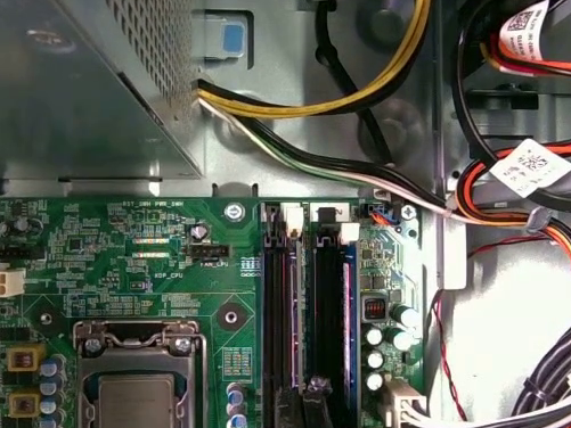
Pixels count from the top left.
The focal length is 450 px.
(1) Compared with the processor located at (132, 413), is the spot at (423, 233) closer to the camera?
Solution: No
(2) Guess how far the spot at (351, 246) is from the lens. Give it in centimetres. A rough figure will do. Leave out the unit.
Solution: 17
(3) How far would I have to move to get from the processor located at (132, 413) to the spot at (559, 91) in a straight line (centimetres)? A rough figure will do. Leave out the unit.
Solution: 22
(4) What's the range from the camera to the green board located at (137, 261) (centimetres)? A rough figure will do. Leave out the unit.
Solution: 18
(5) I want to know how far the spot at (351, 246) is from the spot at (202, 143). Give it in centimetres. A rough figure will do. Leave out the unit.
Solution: 7
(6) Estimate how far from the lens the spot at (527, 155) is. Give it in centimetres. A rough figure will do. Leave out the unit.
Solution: 12
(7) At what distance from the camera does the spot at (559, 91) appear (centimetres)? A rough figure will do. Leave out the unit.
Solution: 20
